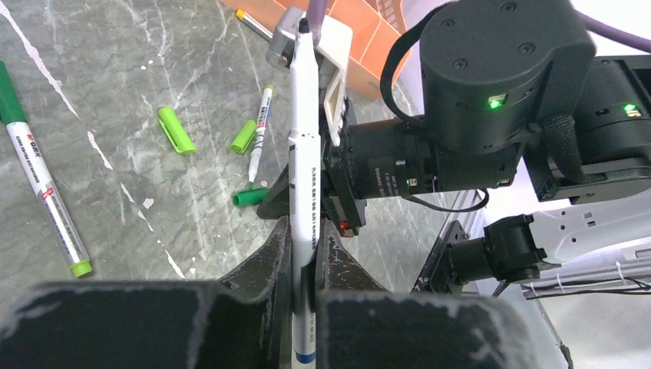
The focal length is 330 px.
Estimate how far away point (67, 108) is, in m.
0.229
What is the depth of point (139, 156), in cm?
25.2
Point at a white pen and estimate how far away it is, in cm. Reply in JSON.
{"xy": [304, 69], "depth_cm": 10.4}
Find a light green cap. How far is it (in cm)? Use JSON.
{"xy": [173, 128], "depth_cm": 27.1}
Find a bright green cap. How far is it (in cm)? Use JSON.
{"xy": [80, 268], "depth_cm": 19.5}
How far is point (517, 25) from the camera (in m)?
0.146
